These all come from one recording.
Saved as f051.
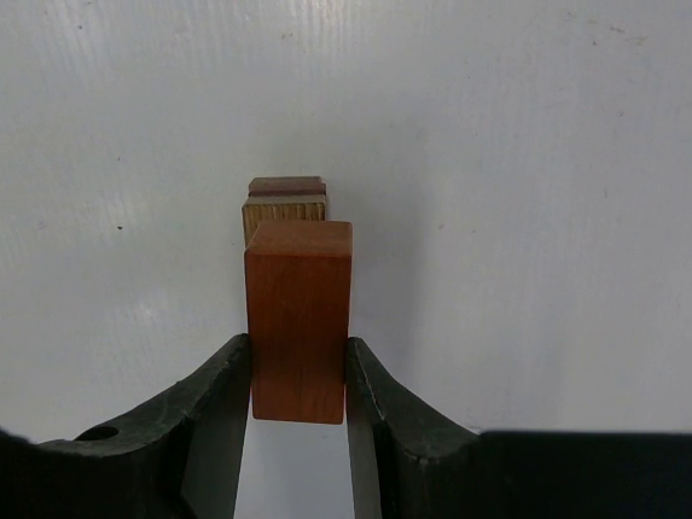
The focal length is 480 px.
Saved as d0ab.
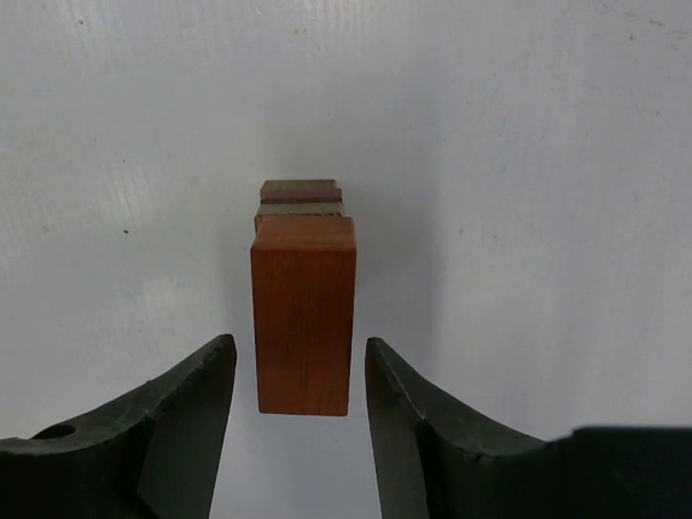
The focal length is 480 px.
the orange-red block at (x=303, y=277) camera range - 13.8 centimetres
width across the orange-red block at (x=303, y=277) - 2.9 centimetres
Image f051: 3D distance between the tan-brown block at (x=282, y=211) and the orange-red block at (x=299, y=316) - 4.6 centimetres
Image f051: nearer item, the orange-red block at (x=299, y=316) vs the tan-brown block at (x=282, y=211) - the orange-red block
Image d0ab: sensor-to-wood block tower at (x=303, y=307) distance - 14.1 centimetres
